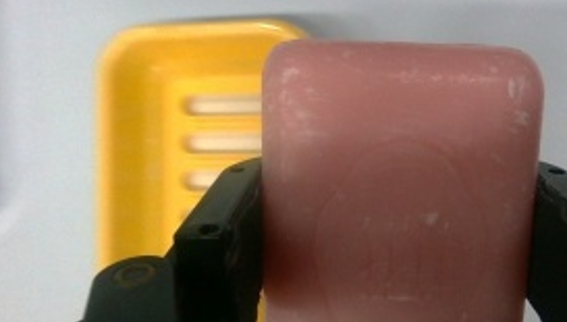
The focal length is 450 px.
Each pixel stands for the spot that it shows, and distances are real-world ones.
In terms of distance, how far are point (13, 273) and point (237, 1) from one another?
182mm

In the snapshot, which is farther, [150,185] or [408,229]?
[150,185]

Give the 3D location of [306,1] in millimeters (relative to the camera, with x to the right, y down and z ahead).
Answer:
(11, -75, 214)

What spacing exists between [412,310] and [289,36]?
0.133 metres

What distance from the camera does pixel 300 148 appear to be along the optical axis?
0.071 m

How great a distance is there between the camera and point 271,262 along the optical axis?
7.8 centimetres

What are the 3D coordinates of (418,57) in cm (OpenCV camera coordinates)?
(2.1, -1.7, 7.0)

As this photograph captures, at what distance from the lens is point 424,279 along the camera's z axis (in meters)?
0.070

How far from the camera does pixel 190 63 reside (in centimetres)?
20.9

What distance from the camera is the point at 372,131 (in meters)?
0.068

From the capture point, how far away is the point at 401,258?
70mm

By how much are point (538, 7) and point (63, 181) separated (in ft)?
0.800

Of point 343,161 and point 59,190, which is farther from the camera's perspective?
point 59,190

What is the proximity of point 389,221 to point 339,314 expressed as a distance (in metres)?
0.018

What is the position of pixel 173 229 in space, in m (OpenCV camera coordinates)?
(-0.050, 0.032, 0.217)

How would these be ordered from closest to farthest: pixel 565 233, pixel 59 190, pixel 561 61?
pixel 565 233 < pixel 561 61 < pixel 59 190

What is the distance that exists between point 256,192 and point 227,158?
0.136 meters

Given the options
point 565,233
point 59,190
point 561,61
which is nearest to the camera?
point 565,233

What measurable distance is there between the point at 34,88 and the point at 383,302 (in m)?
0.236

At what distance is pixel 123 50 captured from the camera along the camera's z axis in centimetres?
19.9

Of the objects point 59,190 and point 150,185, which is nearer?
point 150,185

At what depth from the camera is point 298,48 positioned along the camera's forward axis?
0.073m

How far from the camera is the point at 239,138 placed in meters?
0.212
